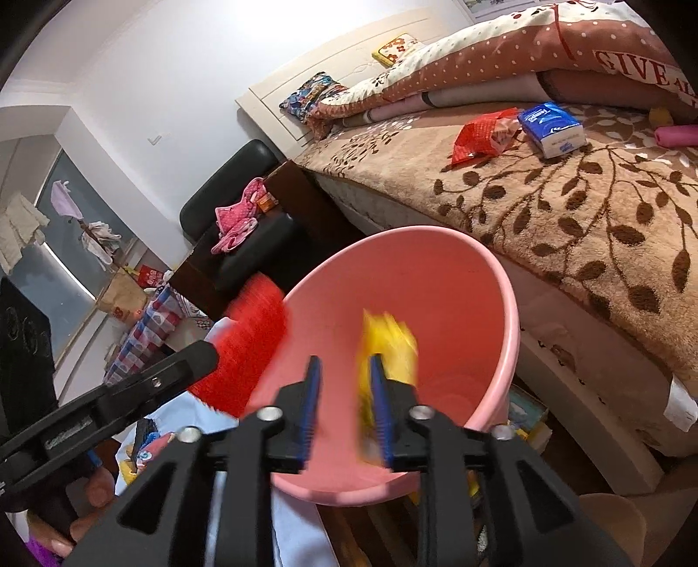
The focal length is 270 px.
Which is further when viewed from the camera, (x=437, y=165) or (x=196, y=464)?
(x=437, y=165)

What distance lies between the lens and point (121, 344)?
1484 mm

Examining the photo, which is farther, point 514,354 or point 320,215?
point 320,215

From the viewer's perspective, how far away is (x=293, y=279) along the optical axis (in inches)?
54.61

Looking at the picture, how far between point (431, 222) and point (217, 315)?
4.368 ft

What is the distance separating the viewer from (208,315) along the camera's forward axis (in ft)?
4.441

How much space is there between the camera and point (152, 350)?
53.42 inches

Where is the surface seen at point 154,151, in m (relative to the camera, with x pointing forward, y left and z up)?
(1.357, 1.398, 1.052)

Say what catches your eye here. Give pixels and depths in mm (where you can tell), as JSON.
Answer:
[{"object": "blurred yellow wrapper", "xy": [388, 336]}, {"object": "red wrapper", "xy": [483, 137], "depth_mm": 226}]

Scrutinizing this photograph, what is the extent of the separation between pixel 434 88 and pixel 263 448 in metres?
0.621

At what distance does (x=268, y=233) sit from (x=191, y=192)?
94.4 centimetres

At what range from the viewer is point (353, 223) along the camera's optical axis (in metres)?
1.287

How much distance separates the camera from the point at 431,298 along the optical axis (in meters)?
0.244

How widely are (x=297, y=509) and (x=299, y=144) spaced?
1.839 m

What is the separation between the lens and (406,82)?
1.524ft

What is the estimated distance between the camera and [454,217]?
0.886ft

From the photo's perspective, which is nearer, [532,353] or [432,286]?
[432,286]

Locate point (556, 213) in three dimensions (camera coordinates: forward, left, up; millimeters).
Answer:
(157, -165, 65)
